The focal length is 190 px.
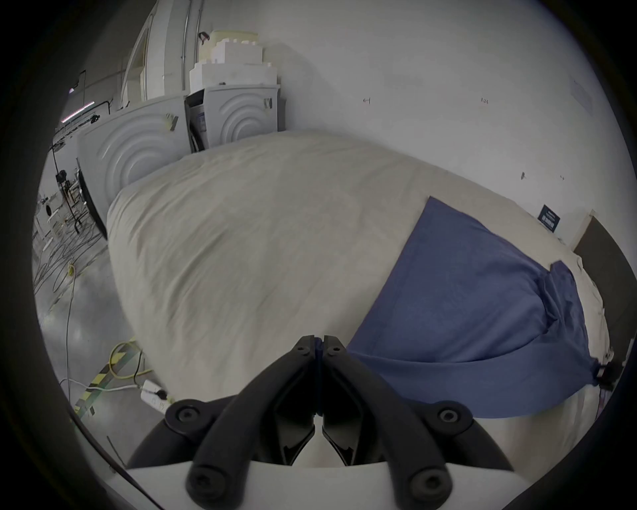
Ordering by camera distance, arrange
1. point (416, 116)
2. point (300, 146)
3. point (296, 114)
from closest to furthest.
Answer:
point (300, 146) → point (416, 116) → point (296, 114)

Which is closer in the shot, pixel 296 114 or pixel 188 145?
pixel 188 145

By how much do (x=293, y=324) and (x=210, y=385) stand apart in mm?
100

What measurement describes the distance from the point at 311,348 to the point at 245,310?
0.12m

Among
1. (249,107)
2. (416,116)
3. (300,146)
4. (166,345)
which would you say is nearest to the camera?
(166,345)

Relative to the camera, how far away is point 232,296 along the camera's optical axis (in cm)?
18.9

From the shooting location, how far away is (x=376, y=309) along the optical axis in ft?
0.63

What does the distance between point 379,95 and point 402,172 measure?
686 mm

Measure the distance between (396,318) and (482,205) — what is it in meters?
0.58

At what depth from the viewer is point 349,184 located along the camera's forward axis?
405mm

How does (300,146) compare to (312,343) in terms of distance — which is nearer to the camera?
(312,343)

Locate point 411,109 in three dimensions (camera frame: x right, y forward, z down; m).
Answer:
(0.495, 0.734, -0.785)

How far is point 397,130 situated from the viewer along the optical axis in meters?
0.85

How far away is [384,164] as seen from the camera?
57.2 centimetres

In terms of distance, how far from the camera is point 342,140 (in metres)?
0.85

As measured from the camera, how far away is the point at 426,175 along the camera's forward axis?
569 millimetres

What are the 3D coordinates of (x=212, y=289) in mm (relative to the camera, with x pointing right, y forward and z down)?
(-122, 193, 39)

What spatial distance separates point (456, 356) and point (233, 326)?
236mm

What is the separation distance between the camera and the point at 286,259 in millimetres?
234

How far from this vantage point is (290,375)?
6.7cm

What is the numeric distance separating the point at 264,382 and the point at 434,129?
1.17 m

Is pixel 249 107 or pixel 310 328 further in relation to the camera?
pixel 249 107

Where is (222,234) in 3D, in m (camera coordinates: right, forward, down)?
(-0.146, 0.260, -0.032)
